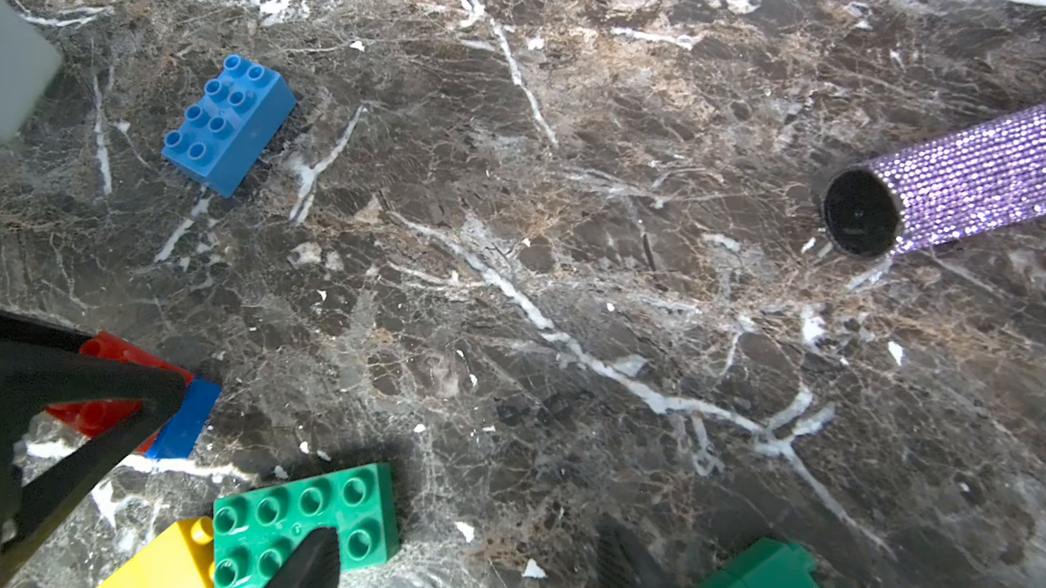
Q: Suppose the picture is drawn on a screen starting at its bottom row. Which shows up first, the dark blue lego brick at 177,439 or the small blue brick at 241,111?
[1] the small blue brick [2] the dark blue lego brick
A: 2
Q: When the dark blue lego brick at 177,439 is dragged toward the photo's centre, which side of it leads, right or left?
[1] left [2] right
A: 2
